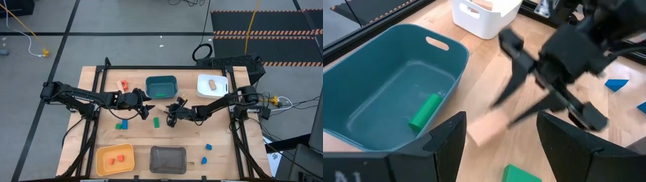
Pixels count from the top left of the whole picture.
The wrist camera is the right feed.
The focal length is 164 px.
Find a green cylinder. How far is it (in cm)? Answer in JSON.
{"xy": [426, 111], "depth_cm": 24.9}
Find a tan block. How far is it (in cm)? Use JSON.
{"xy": [487, 128], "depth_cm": 20.8}
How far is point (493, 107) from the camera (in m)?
0.236
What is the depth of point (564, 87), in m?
0.214
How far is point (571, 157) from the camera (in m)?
0.069
